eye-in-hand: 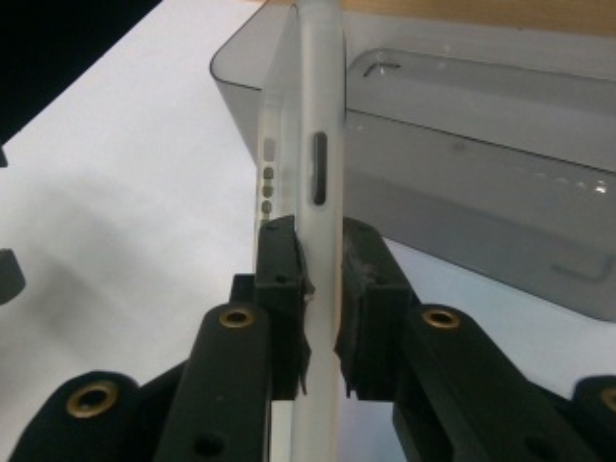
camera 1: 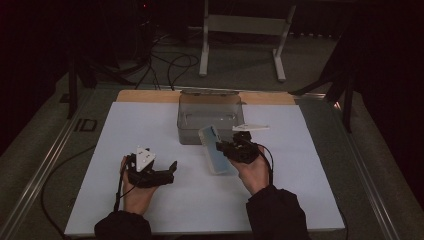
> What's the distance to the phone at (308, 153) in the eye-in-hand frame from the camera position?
86 mm
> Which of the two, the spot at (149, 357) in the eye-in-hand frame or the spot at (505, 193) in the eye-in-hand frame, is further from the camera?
the spot at (149, 357) in the eye-in-hand frame
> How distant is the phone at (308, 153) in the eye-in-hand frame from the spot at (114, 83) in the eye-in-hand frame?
406 mm
